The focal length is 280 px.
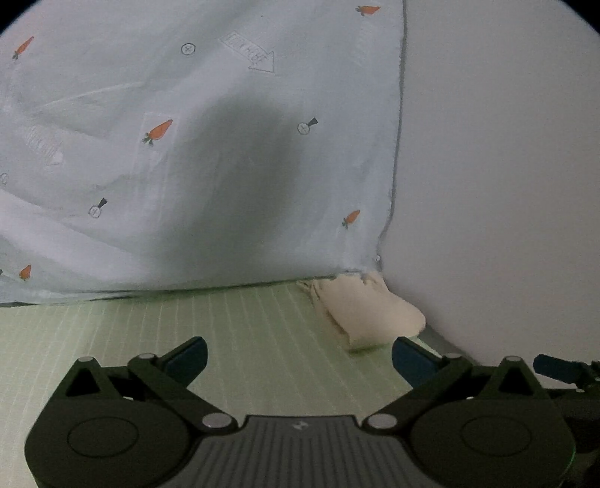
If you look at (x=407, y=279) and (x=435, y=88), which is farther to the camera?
(x=407, y=279)

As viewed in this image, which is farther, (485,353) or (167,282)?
(167,282)

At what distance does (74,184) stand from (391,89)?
0.778 m

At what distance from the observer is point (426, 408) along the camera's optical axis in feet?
0.204

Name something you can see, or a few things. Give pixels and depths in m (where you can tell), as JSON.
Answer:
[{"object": "cream folded garment", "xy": [365, 311]}, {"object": "plain white wall", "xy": [506, 169], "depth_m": 0.361}, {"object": "green grid mat", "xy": [243, 326], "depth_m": 0.538}]

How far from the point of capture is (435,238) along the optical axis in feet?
1.762

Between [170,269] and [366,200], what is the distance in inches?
20.34

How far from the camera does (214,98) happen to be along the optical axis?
0.464 m

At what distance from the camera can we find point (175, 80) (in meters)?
0.418

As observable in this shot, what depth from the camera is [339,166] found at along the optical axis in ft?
2.065

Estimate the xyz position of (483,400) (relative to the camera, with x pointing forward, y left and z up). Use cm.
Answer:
(5.6, -5.0, -3.6)

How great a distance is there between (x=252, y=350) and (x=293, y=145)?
0.431 meters

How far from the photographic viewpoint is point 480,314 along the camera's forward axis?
17.53 inches

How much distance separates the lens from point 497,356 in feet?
1.342

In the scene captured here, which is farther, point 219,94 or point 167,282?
point 167,282

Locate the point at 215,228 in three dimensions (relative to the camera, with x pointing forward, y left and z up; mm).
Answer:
(595, 183, 88)

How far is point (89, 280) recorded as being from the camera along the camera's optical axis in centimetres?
52.4

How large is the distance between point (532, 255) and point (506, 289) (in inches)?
3.27
